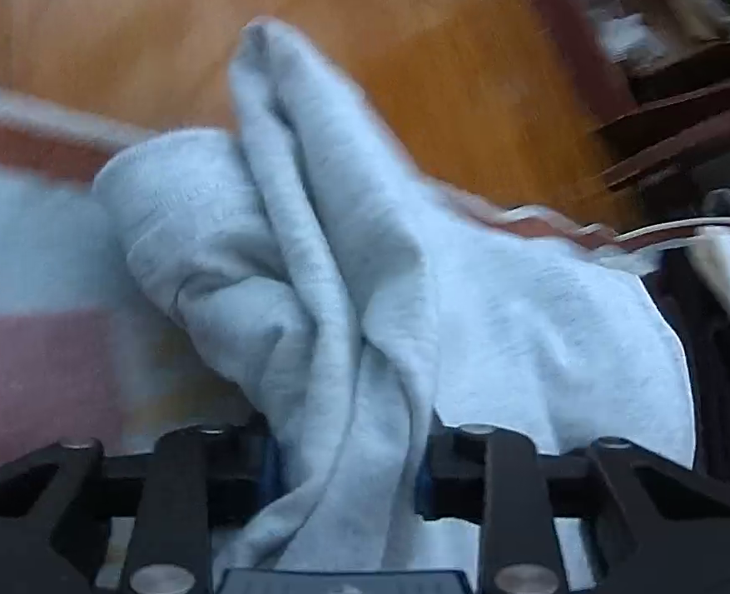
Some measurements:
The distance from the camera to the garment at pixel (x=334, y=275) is 5.2 inches.
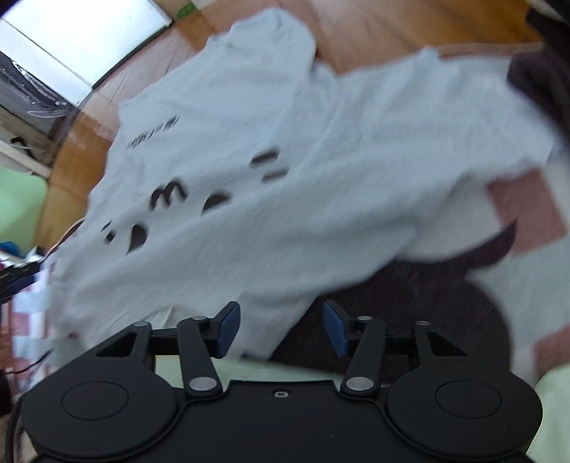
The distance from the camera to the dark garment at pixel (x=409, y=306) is 6.6 inches.
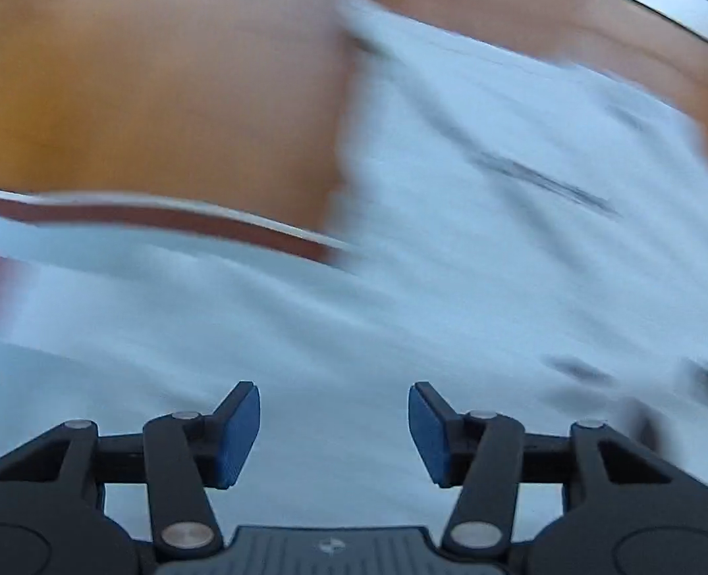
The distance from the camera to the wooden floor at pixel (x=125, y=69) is 14.5 inches.
